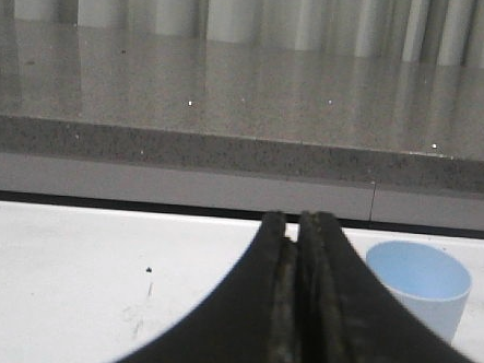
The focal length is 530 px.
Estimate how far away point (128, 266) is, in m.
0.488
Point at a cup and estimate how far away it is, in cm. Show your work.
Location: (428, 281)
Opposite edges: (384, 241), (462, 311)
Apparent span = sqrt((462 - 384)^2 + (311 - 241)^2) = 105 px
Real span: about 7.8 cm
Depth = focal length * real span / apparent span = 530 * 7.8 / 105 = 39.4 cm
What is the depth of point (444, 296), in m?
0.398
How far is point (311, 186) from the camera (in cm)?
59.9
